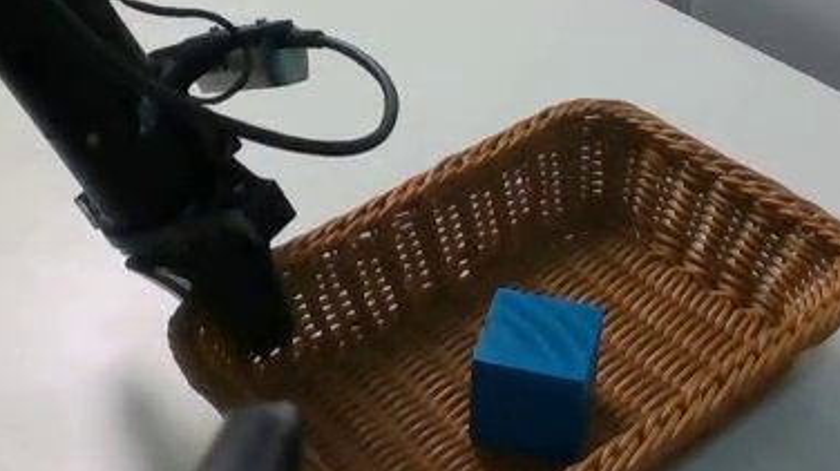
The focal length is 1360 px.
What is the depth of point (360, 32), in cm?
95.5
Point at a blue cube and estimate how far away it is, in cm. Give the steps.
Location: (537, 373)
Edges: (519, 456), (549, 296)
Span in pixels = √((549 - 519)² + (456 - 296)²) = 163 px
True span ≈ 7.2 cm
Distance = focal length · true span / span in pixels = 1360 · 7.2 / 163 = 60.1 cm
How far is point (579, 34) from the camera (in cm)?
95.2
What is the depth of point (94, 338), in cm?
69.3
